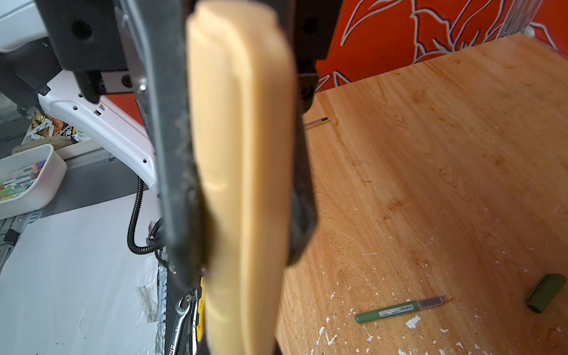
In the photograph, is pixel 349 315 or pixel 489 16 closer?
pixel 349 315

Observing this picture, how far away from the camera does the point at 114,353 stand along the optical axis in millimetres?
384

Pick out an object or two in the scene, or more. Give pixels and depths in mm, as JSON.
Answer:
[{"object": "dark green cap", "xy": [546, 292], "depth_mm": 389}, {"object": "dark green pen", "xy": [401, 310], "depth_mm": 385}]

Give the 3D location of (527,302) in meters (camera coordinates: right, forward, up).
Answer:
(0.292, 0.390, -0.143)

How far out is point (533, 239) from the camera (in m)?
0.435

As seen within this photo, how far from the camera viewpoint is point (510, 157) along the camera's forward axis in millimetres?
516

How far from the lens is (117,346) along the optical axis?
0.389 meters

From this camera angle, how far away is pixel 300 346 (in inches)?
14.80

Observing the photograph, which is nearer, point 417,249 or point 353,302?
point 353,302

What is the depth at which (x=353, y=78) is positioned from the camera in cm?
75.1

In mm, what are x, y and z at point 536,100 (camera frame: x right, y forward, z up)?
(456, 584, 133)

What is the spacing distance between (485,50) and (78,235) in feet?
3.230

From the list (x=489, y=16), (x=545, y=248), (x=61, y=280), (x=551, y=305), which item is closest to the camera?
(x=551, y=305)

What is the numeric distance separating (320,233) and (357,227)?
60 millimetres

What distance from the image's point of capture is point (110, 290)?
0.441 m

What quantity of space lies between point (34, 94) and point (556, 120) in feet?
2.651

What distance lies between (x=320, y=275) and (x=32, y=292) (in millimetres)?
547

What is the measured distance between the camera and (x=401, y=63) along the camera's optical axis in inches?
29.69
